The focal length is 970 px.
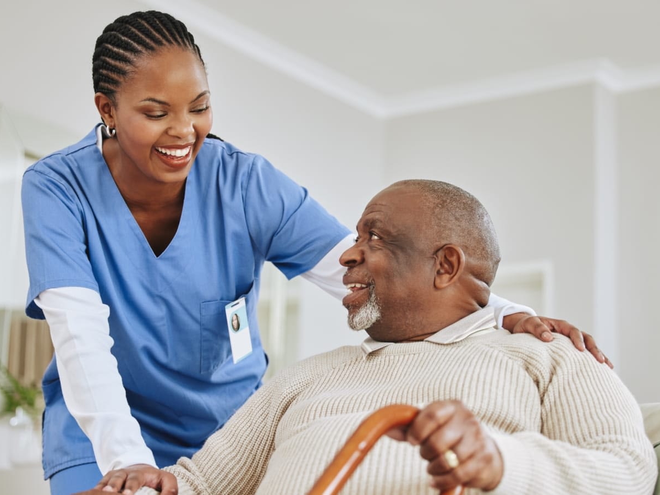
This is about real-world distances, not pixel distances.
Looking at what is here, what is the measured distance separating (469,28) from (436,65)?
0.53 metres

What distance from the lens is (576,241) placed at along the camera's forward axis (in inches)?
203

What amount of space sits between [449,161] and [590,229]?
100cm

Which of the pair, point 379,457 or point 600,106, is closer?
point 379,457

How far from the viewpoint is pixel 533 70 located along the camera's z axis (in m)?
5.35

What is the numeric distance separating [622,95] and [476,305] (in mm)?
4183

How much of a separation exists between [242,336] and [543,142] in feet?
12.8

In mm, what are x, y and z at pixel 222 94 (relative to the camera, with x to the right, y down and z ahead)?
(-527, -751, 4740)

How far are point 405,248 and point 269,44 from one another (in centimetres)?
368

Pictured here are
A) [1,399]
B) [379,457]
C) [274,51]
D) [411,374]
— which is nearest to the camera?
[379,457]

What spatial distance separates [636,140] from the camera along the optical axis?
17.3ft

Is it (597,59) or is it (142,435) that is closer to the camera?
(142,435)

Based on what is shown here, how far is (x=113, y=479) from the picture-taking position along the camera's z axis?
128 centimetres

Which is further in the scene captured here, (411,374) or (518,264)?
(518,264)

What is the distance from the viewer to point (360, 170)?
18.8 feet

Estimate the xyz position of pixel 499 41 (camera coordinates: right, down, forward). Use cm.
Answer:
(87, -106, 498)

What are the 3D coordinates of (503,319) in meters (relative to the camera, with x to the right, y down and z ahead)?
(0.28, 0.11, 1.54)

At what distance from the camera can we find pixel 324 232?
1.79 metres

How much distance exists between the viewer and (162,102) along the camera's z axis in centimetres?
150

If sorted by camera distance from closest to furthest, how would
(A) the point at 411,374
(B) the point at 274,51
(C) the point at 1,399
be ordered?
(A) the point at 411,374 < (C) the point at 1,399 < (B) the point at 274,51

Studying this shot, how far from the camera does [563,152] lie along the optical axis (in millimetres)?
5279

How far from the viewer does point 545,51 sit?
5090 mm

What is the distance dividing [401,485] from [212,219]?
0.75m
